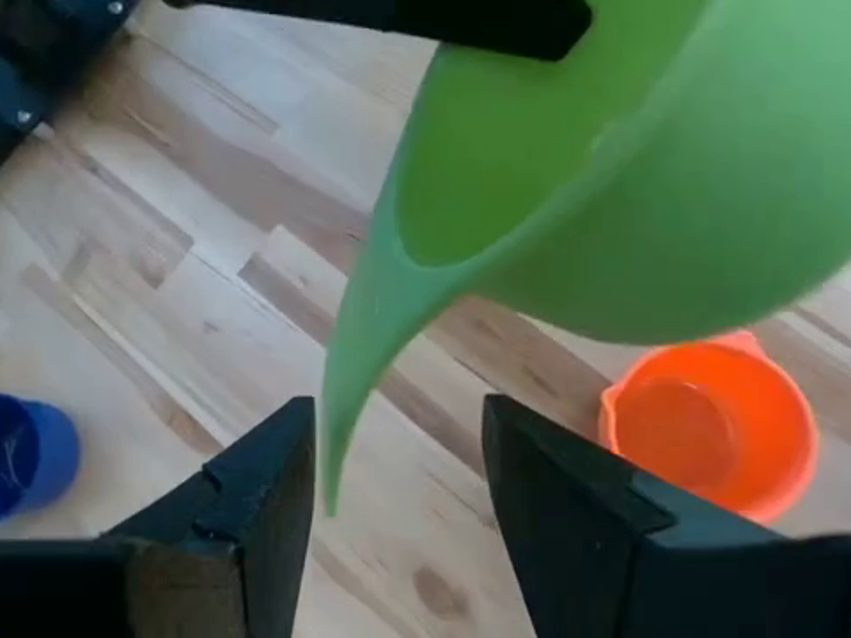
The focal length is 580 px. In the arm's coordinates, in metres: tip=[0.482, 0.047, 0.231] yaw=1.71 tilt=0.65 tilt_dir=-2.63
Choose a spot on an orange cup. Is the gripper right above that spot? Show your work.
Orange cup: at (704, 426)
Spot straight below the gripper: (480, 446)
Offset right in the image: about 0.119 m
Offset up in the image: about 0.011 m
Image right, in the arm's axes = (cos(yaw), sin(yaw)) = (cos(1.71), sin(1.71)) = (-0.139, 0.990)
Image up, in the arm's axes = (-sin(yaw), cos(yaw)) = (-0.990, -0.139)
Move = offset right * image right + offset up * image up = 0.119 * (-0.139, 0.990) + 0.011 * (-0.990, -0.139) = (-0.027, 0.116) m
Target = tip + move = (0.482, 0.047) + (-0.027, 0.116) = (0.455, 0.163) m
Distance to move = sqrt((-0.027)^2 + 0.116^2) = 0.119 m
Lined up (within 0.02 m)? 0.119 >= 0.02, so no
